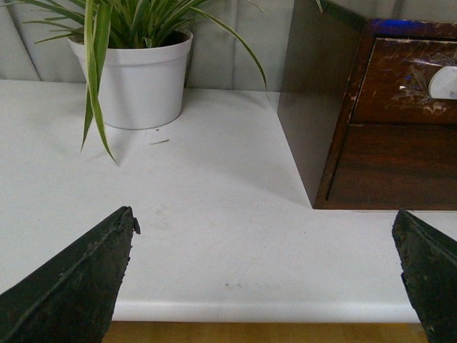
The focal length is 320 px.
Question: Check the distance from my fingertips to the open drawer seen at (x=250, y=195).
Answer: not in view

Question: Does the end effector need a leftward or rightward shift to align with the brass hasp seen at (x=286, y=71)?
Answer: not in this picture

Question: Any drawer in view? Answer yes or no.
Answer: yes

